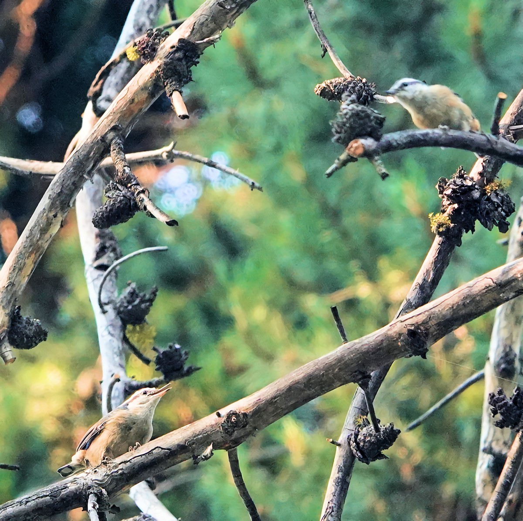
Q: Longest side of the small twig near [132, 180] — how long, in cm?
A: 7.5
Q: Need the nuthatch near [117, 431]'s length. (Unit: cm)
A: 11.1
Q: How wide must the gripper open to fit around the pine cone near [25, 330], in cm?
A: 2.8
Q: I'd like to know the width of the bare branch near [446, 399]. (Unit: cm)
A: 0.5
Q: how far away is the nuthatch near [117, 431] from the camera in this shot
(Unit: cm)
A: 73.1
